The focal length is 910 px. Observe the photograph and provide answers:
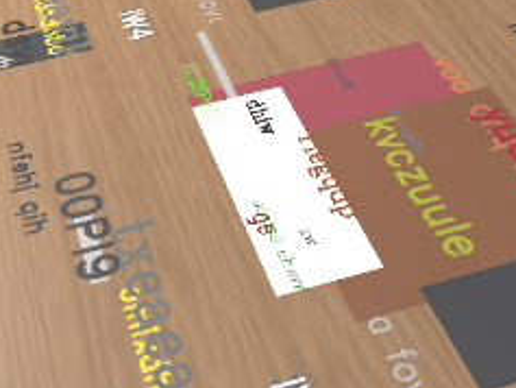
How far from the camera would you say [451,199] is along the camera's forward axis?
0.855 feet

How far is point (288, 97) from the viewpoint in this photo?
29.8 centimetres

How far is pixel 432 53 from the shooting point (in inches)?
12.26

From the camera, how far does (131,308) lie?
23.6 centimetres

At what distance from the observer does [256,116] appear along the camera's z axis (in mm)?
291

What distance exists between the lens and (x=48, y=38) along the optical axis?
1.077 ft

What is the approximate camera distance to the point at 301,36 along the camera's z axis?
322mm
